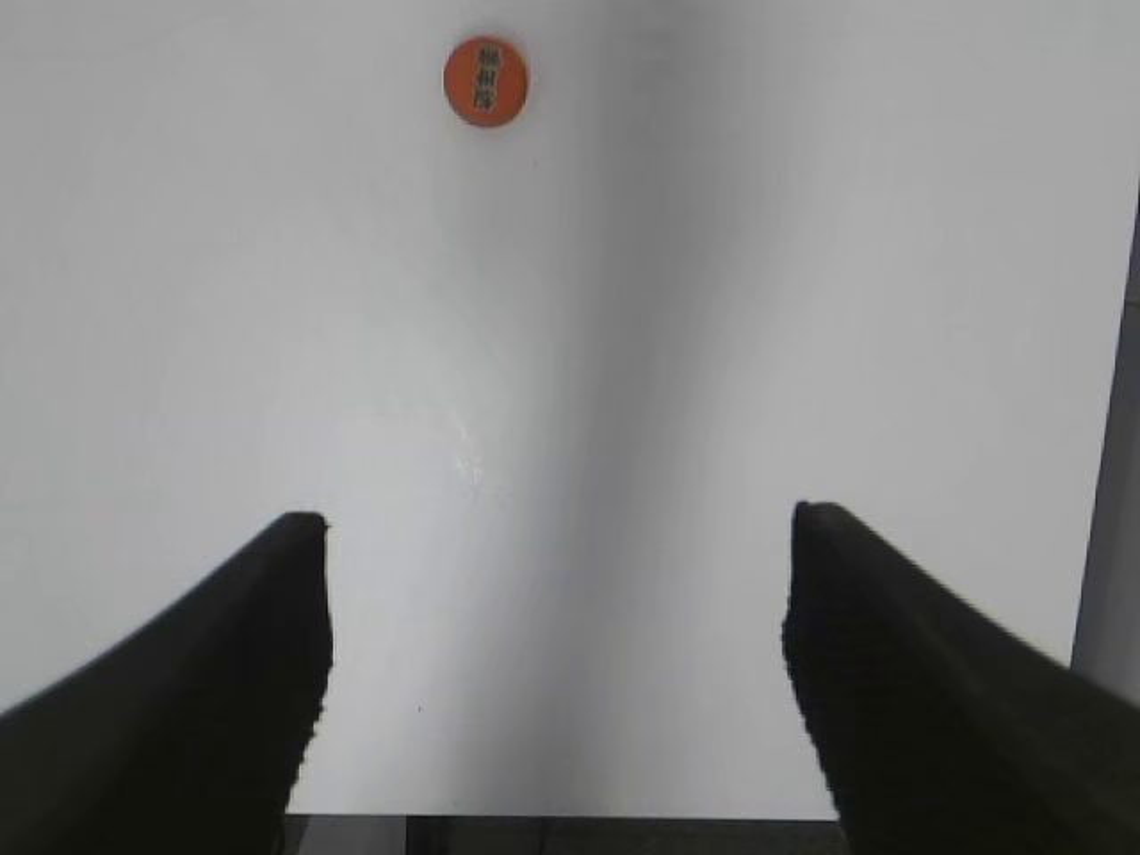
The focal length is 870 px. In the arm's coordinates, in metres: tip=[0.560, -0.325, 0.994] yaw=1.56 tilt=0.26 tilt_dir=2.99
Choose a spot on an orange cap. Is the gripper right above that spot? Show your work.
Orange cap: at (485, 75)
Spot straight below the gripper: (534, 370)
Error right in the image: about -0.015 m
Error up in the image: about 0.099 m
Image right, in the arm's axes = (cos(yaw), sin(yaw)) = (cos(1.56), sin(1.56)) = (0.011, 1.000)
Image up, in the arm's axes = (-sin(yaw), cos(yaw)) = (-1.000, 0.011)
Move = error right * image right + error up * image up = -0.015 * (0.011, 1.000) + 0.099 * (-1.000, 0.011) = (-0.099, -0.014) m
Target = tip + move = (0.560, -0.325) + (-0.099, -0.014) = (0.461, -0.339) m
Length of the move = sqrt((-0.099)^2 + (-0.014)^2) = 0.100 m
Lined up (within 0.02 m)? 0.100 >= 0.02, so no
